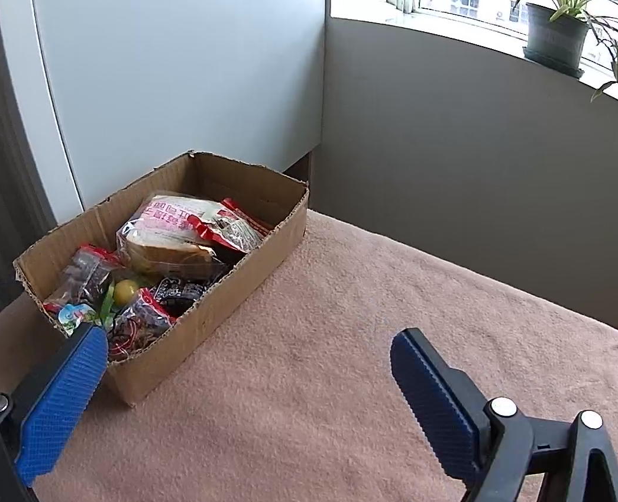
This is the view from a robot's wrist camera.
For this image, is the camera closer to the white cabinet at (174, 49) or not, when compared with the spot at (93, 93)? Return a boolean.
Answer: false
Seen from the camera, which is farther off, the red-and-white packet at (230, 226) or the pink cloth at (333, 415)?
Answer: the red-and-white packet
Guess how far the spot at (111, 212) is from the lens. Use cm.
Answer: approximately 33.7 cm
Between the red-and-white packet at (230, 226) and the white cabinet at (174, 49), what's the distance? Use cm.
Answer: approximately 25.4 cm
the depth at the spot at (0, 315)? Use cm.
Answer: approximately 26.7 cm
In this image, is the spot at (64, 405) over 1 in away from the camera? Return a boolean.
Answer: true
